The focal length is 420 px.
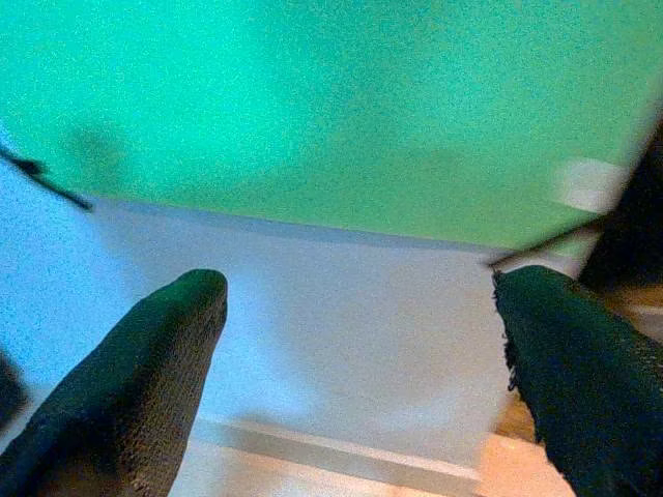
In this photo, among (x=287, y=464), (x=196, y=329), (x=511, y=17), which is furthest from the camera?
(x=287, y=464)

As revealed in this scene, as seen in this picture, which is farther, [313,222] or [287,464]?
[287,464]

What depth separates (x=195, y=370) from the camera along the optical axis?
0.08 m

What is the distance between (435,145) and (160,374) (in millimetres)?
269

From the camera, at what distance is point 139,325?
7.3 cm

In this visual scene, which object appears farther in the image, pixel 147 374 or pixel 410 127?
pixel 410 127

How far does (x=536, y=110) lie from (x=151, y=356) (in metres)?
0.28

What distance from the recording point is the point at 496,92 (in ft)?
0.88

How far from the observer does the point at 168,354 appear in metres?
0.07

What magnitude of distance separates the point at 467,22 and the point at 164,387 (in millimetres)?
259

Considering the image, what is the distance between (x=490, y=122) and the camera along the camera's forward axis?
0.917 ft

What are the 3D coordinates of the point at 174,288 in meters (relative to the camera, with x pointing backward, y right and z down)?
(-0.088, -0.033, 0.009)

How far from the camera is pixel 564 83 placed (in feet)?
0.83

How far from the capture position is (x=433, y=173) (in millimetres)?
312

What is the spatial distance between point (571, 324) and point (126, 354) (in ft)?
0.25

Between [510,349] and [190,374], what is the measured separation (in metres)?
0.07

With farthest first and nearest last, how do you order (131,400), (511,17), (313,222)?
(313,222) > (511,17) > (131,400)

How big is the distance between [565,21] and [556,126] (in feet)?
0.21

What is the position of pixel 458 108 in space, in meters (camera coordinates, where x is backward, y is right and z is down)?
(-0.278, 0.084, -0.090)

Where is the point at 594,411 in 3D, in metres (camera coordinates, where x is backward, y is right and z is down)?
(-0.068, 0.043, 0.028)

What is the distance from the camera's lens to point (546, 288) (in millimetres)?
88

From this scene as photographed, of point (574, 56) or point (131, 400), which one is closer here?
point (131, 400)

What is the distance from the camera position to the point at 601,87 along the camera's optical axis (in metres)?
0.25
